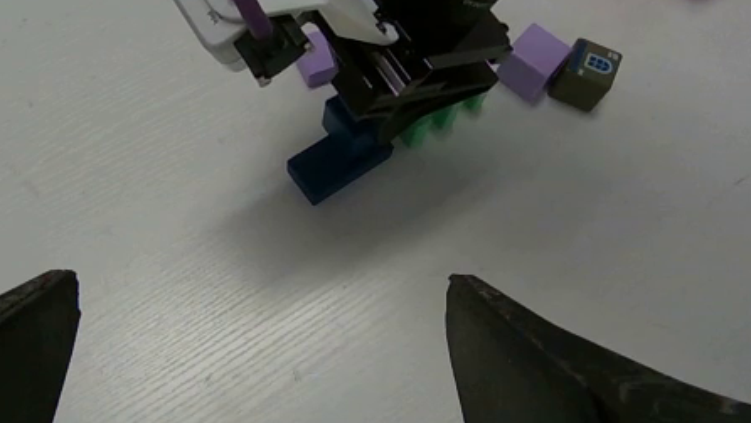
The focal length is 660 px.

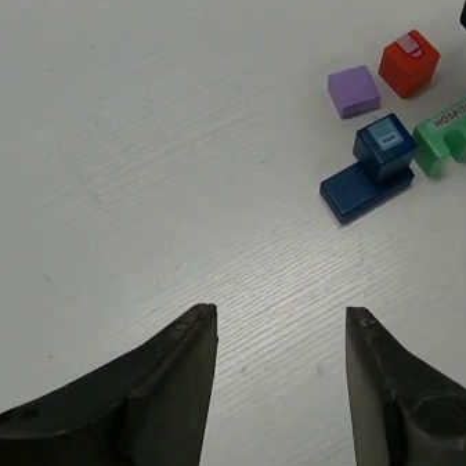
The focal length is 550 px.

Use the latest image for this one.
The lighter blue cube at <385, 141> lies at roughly 13.6 inches from the camera.
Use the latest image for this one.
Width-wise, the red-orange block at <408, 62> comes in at 1.6 inches.
